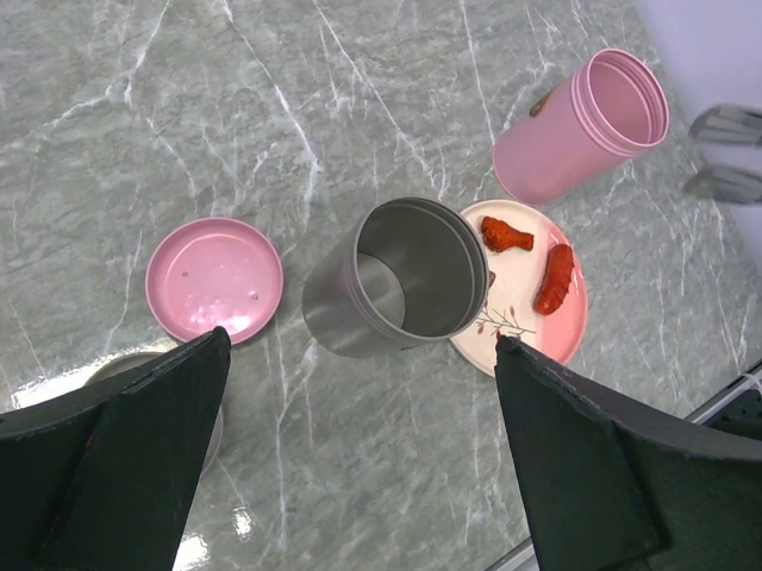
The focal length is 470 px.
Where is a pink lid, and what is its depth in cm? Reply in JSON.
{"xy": [216, 273], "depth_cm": 41.3}
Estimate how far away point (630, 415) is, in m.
0.083
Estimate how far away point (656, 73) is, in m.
0.736
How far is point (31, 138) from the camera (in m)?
0.390
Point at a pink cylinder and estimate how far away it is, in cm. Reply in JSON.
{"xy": [625, 104], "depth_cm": 49.5}
